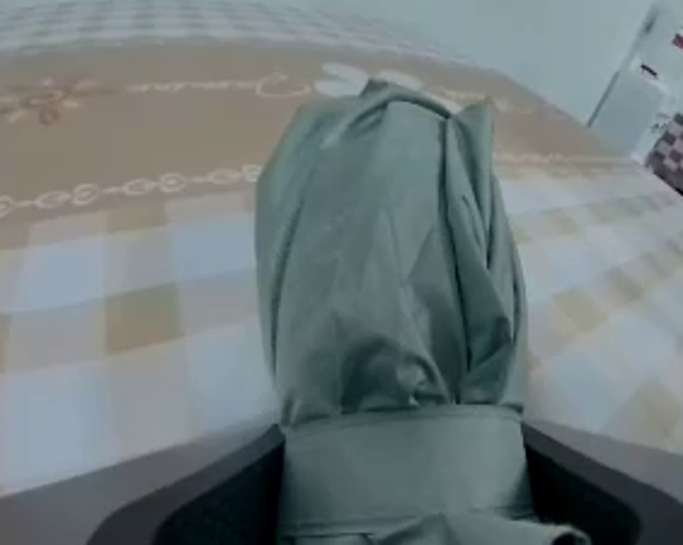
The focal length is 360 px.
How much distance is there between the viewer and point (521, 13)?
0.938 meters

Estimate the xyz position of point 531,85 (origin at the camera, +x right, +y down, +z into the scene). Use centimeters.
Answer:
(73.2, -73.2, 119.6)

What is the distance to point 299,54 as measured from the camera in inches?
17.22

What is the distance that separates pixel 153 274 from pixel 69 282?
1.60 inches

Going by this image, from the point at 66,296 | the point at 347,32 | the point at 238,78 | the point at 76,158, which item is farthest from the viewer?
the point at 347,32

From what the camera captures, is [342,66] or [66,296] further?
[342,66]

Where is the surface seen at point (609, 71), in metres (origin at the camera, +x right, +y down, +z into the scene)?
(1.243, -0.947, 1.287)

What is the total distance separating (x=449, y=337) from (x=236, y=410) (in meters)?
0.085

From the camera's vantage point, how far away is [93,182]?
0.202m

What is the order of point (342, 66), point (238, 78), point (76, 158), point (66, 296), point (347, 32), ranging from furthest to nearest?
point (347, 32) → point (342, 66) → point (238, 78) → point (76, 158) → point (66, 296)

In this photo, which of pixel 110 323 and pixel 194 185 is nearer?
pixel 110 323

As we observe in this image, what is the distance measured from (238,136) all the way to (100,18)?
45.4cm

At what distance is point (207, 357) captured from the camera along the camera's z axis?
5.71 inches

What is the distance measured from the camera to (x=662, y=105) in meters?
1.165

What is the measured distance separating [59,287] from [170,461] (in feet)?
0.320

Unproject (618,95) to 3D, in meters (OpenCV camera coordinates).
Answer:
(1.309, -0.840, 1.318)

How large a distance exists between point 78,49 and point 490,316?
51.7 centimetres

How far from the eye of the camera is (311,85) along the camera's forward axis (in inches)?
14.25

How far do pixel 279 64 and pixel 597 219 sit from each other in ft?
1.271

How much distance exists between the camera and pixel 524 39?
3.360 feet

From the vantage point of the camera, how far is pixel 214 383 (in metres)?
0.138

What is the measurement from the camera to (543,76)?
3.877 feet

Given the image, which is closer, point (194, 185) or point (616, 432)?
point (616, 432)
